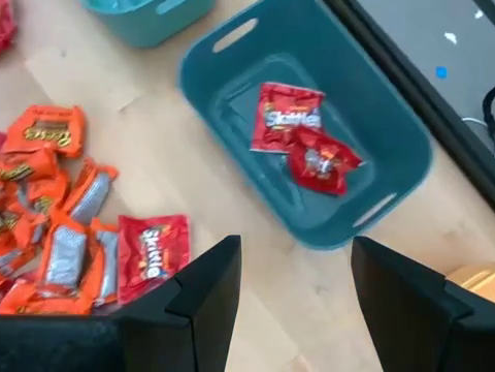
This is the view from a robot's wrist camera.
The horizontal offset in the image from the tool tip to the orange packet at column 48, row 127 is 22 centimetres left.
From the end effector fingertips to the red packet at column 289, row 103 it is 25 centimetres.
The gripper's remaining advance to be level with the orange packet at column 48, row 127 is 22 centimetres.
